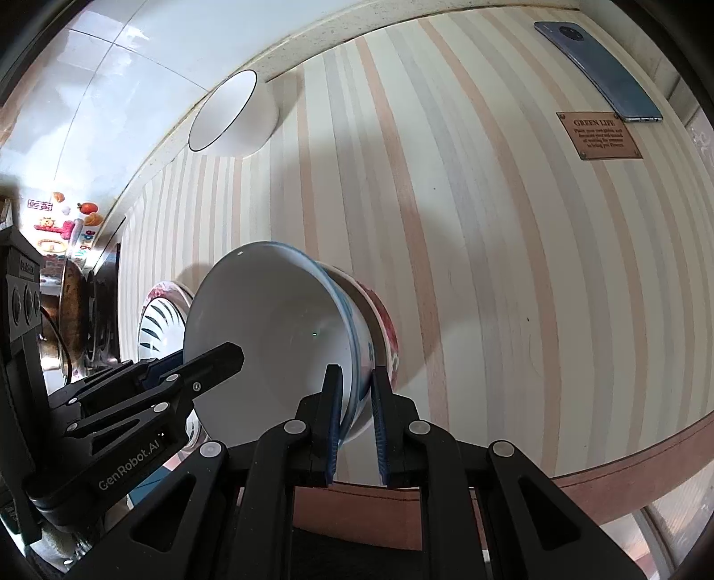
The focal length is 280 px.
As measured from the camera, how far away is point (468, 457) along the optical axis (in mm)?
65

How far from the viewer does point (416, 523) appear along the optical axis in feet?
0.56

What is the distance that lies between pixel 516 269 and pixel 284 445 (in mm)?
165

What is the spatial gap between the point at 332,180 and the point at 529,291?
176mm

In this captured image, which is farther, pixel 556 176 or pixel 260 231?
pixel 260 231

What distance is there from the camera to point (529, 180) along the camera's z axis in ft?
0.49

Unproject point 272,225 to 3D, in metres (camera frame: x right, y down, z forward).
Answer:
(-0.076, -0.071, 0.242)

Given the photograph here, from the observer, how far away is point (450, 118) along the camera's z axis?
17.5cm

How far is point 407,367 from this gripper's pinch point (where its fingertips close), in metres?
0.07

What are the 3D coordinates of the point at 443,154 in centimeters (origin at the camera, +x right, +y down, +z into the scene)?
(6.8, -11.0, 17.8)

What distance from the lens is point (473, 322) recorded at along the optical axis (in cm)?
16.7

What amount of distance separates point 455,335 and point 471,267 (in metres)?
0.05

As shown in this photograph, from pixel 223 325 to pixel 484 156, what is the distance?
210mm

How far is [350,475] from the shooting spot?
19.8 cm

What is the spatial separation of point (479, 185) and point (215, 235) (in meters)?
0.27

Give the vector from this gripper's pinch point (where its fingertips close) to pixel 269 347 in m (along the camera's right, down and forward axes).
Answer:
(-0.052, -0.008, 0.029)

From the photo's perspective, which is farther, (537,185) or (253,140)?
(253,140)

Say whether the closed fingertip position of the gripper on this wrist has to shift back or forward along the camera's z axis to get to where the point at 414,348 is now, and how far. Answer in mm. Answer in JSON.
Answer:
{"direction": "forward", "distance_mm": 54}

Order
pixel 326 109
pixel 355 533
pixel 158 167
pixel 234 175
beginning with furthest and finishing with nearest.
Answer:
pixel 158 167 > pixel 234 175 > pixel 326 109 > pixel 355 533

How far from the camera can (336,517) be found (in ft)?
0.66

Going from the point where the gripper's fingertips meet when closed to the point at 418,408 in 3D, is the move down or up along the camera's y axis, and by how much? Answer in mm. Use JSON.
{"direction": "down", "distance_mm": 39}

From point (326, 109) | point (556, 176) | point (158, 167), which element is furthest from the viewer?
point (158, 167)

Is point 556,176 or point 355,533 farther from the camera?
point 355,533

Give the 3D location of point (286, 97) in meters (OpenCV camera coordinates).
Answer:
(-0.080, -0.241, 0.252)

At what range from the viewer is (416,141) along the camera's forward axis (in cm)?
18.7

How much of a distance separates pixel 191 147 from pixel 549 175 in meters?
0.35

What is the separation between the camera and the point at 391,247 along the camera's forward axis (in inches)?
7.62
